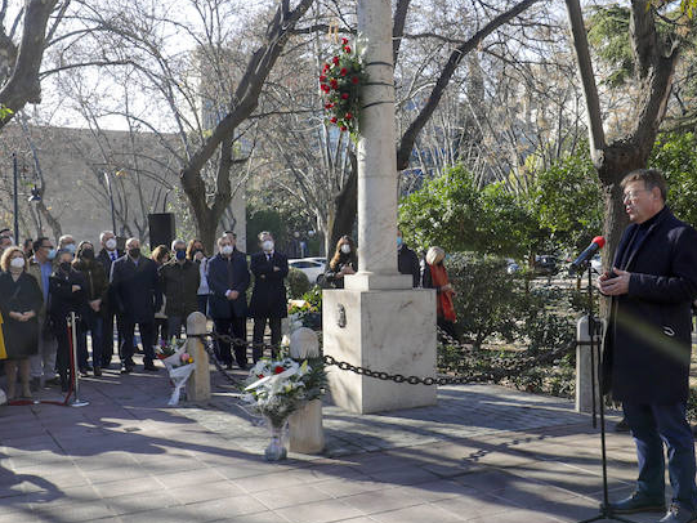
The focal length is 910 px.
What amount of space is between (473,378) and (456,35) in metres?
9.28

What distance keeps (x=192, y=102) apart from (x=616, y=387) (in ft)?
73.5

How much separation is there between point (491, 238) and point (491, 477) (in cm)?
1183

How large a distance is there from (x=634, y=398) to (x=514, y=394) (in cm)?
535

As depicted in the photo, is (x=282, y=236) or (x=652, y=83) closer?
(x=652, y=83)

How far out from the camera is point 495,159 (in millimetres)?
31466

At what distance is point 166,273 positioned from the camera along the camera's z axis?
13.7 meters

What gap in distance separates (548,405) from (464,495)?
3.66 m

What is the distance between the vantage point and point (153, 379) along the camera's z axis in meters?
13.0

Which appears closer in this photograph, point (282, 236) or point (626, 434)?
point (626, 434)

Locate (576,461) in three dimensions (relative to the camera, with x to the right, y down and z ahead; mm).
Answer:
(1756, 1526, 6876)

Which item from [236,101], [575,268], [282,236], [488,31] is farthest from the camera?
[282,236]

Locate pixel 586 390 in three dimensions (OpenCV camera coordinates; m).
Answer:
(2.39, 1.28, 8.91)

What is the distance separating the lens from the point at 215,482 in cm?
690

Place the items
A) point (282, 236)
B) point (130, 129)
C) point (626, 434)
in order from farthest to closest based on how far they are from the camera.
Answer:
1. point (282, 236)
2. point (130, 129)
3. point (626, 434)

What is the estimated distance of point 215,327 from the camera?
13.8m

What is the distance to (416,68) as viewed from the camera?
71.8 ft

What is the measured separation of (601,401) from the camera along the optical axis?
200 inches

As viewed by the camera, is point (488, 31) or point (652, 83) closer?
point (652, 83)

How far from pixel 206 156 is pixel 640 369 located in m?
13.3

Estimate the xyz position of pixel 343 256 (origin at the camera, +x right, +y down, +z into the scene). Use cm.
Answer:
(-3, -8, 1391)

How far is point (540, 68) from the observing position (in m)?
20.2

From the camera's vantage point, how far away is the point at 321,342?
1081 centimetres
